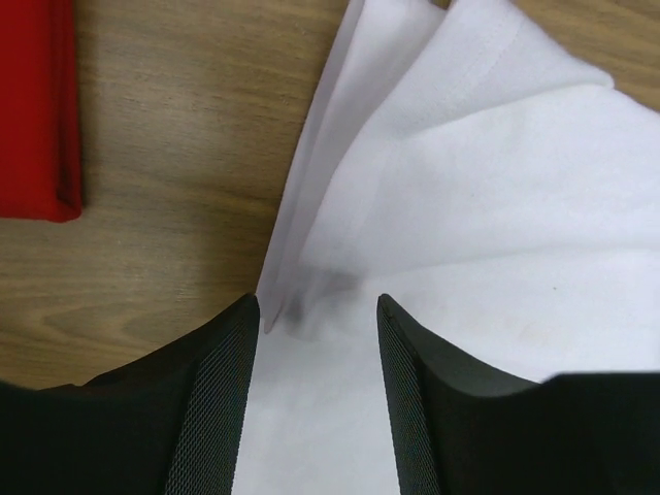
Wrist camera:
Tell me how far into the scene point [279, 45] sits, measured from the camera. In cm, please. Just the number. 13.5
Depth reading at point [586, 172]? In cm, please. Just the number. 16.7
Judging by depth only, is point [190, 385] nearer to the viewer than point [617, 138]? yep
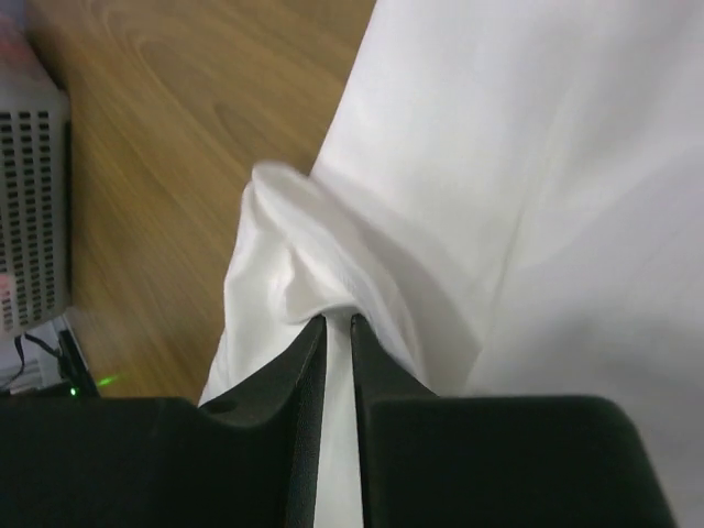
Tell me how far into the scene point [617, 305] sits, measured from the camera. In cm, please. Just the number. 9.5
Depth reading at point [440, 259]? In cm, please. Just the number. 12.8
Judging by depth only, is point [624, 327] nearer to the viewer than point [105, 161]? yep
